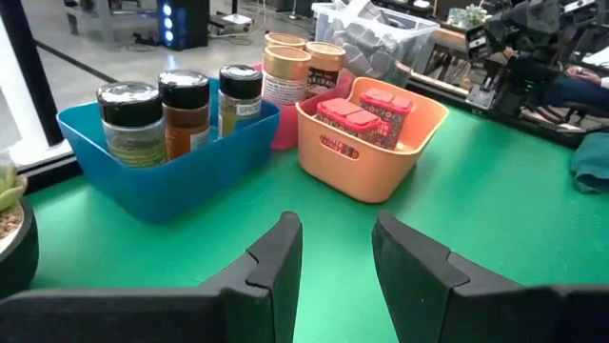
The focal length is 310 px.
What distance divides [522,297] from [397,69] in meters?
0.56

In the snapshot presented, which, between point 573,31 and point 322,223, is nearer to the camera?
point 322,223

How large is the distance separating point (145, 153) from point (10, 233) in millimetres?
98

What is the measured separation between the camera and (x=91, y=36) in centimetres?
331.3

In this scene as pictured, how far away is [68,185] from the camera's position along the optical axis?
298 mm

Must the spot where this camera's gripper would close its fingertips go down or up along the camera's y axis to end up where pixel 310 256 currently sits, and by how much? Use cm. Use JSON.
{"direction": "down", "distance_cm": 5.4}

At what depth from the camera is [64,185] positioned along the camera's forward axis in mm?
296

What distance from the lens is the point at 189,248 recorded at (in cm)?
26.1

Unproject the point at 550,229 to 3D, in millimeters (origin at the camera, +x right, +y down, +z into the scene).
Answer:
(293, 65, 367)

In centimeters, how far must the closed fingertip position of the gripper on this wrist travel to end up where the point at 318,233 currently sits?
19.2

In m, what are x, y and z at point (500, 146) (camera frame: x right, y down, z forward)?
(0.342, -0.051, 0.543)

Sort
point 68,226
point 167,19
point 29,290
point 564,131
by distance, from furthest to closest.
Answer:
point 167,19, point 564,131, point 68,226, point 29,290

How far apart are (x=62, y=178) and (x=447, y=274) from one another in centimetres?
35.6

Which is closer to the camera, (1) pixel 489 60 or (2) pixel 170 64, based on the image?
(1) pixel 489 60

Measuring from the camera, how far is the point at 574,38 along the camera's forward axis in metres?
0.50

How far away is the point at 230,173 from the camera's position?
1.062 feet

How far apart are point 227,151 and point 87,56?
3360mm

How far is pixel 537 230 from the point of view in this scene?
0.36m

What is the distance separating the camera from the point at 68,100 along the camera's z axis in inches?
82.62

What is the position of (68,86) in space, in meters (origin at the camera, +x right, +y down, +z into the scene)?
(-1.783, -0.660, 2.271)

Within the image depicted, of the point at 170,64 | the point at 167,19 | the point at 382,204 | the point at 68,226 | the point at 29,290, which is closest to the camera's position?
the point at 29,290

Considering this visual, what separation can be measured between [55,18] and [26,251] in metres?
4.84

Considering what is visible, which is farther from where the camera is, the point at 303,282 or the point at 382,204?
the point at 382,204

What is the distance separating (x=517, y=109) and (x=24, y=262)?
0.79 metres

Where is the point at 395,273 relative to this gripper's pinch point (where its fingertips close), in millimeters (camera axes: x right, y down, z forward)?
(14, 8, -26)

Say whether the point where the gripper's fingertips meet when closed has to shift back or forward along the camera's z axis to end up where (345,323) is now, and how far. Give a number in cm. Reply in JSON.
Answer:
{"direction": "forward", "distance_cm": 11.8}

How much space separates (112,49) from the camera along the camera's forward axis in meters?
3.10
